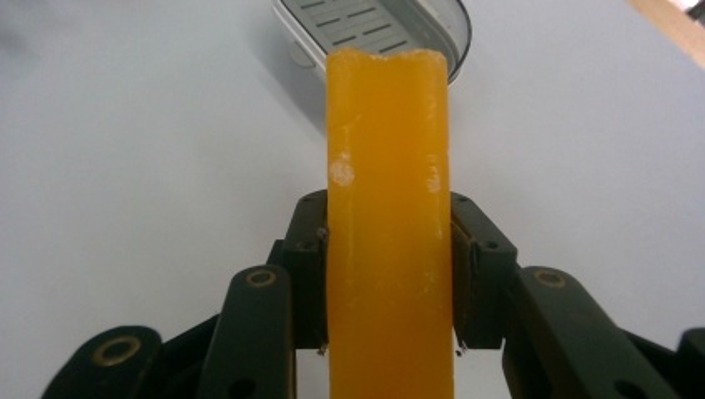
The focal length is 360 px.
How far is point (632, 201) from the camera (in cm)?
23.7
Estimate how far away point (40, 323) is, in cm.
20.3
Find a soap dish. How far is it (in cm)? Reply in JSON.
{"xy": [378, 29], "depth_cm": 20.8}
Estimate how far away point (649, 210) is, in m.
0.236
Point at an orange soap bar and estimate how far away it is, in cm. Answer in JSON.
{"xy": [388, 206], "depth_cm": 8.7}
